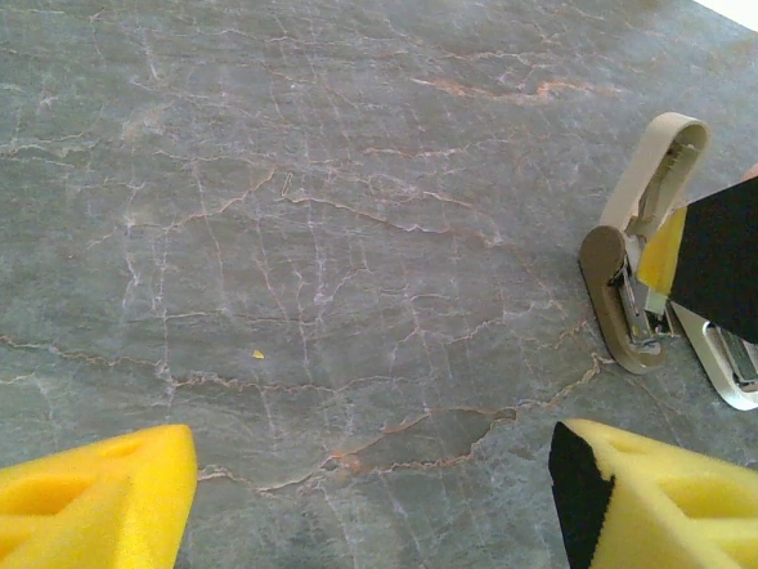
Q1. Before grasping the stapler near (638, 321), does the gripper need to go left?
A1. no

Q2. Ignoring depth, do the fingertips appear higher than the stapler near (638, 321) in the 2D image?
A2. No.

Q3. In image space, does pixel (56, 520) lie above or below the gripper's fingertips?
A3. Below.

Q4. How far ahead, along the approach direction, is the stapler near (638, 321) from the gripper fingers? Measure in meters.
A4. Roughly 0.116 m.

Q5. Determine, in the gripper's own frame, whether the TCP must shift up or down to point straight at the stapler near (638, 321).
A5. Down.

